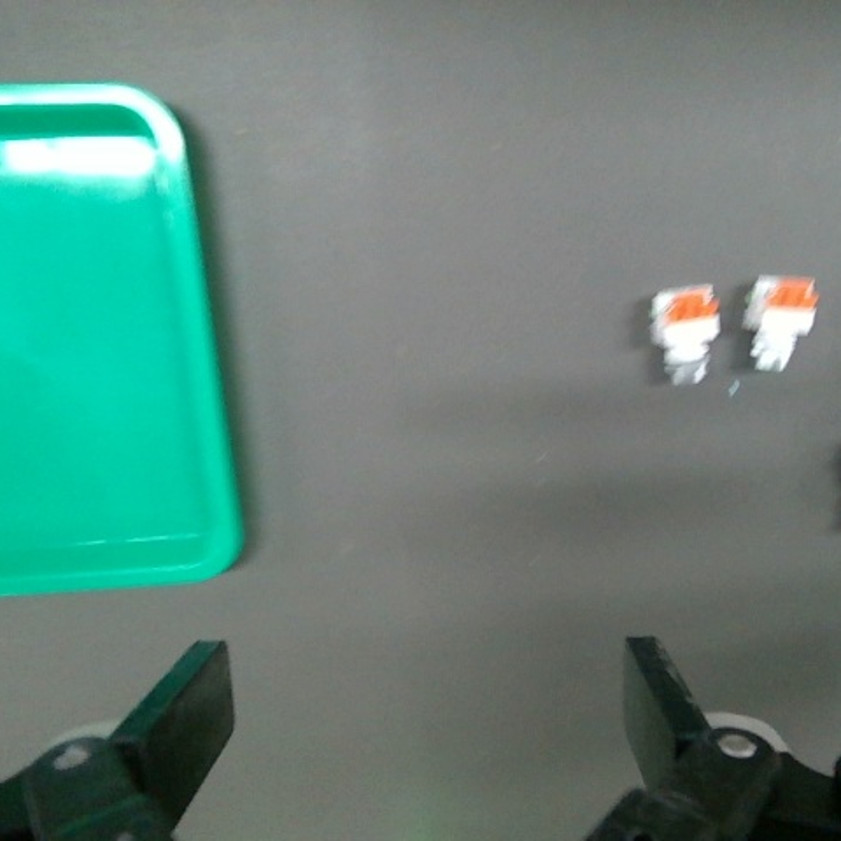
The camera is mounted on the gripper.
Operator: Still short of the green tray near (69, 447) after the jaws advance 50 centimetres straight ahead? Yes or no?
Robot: No.
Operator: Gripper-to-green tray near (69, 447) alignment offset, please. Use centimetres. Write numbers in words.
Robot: Left: twenty-eight centimetres; up: two centimetres.
